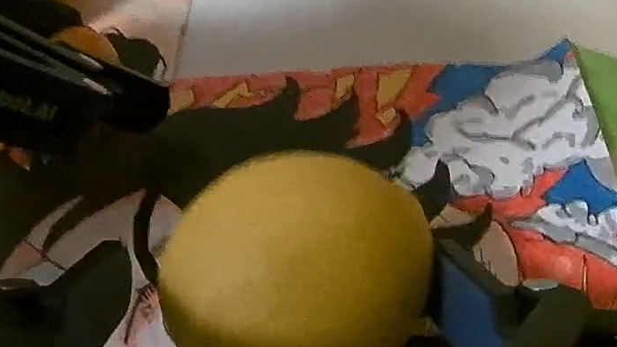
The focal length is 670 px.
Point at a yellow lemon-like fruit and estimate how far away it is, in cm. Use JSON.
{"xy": [294, 270], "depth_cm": 11.6}
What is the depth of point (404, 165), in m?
0.202
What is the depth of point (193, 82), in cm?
24.8
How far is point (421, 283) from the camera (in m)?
0.125
